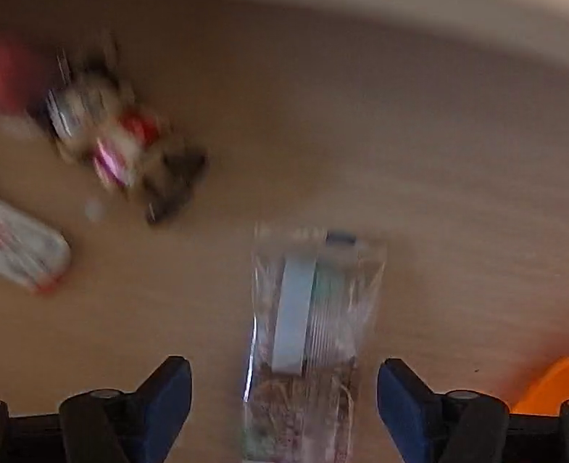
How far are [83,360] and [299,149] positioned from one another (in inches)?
4.84

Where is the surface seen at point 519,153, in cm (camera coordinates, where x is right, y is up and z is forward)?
(9.9, 3.4, 21.7)

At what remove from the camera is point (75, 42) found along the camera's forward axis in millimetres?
228

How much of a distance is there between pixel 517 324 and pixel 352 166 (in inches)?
3.65

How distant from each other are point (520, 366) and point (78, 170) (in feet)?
0.66

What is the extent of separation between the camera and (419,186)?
0.710 feet

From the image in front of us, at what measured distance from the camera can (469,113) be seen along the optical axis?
0.22 metres

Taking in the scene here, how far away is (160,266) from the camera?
0.21m

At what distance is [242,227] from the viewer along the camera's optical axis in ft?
0.71

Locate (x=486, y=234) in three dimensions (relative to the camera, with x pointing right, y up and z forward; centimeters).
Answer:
(8.2, -0.1, 21.2)

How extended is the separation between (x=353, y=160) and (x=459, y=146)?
45 mm

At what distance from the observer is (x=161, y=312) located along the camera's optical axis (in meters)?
0.21

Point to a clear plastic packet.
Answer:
(313, 332)

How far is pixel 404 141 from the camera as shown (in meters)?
0.22

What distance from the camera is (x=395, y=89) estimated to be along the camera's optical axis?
0.732 ft
